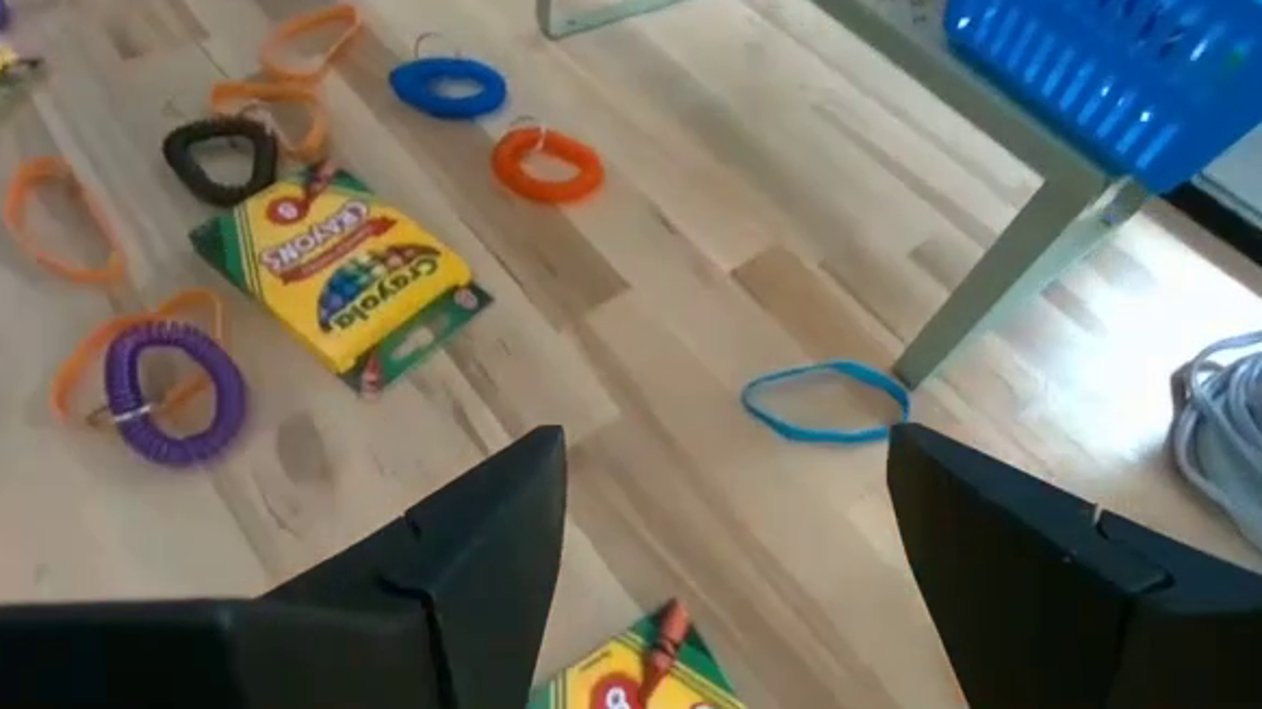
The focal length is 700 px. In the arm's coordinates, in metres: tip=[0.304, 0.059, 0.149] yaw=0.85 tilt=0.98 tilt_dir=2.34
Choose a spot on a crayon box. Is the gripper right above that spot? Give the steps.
Crayon box: at (642, 675)
Where the gripper would land: (655, 648)
Gap right in the picture ≈ -0.004 m
Gap up in the picture ≈ -0.009 m
Picture right, in the arm's axes = (cos(yaw), sin(yaw)) = (cos(0.85), sin(0.85)) = (0.660, 0.751)
Picture up, in the arm's axes = (-sin(yaw), cos(yaw)) = (-0.751, 0.660)
Move = gap right × picture right + gap up × picture up = -0.004 × (0.660, 0.751) + (-0.009) × (-0.751, 0.660) = (0.004, -0.009) m
Goal = tip + move = (0.304, 0.059) + (0.004, -0.009) = (0.308, 0.050) m
Distance to move = √(0.004² + (-0.009)²) = 0.010 m
Lined up (within 0.02 m)? 0.010 < 0.02, so yes
